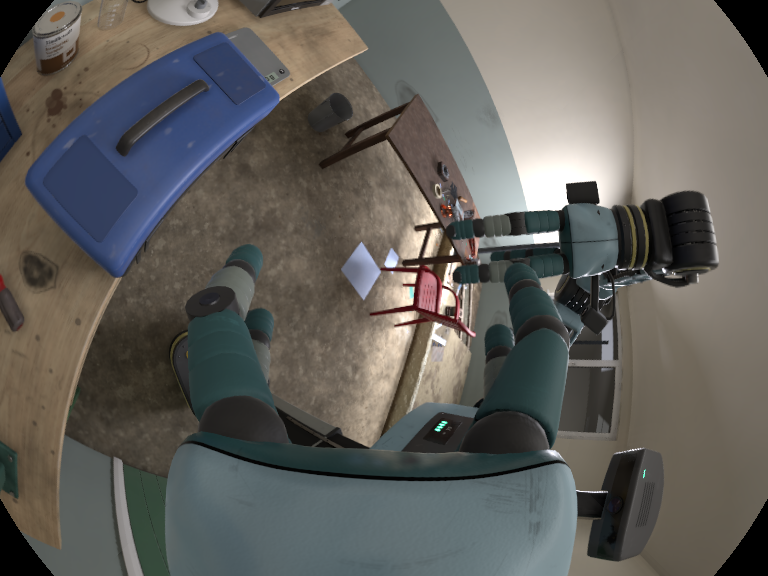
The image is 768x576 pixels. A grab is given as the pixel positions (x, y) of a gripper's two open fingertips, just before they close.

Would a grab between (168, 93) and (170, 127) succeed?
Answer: Yes

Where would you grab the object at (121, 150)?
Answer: [[155, 104], [172, 122]]

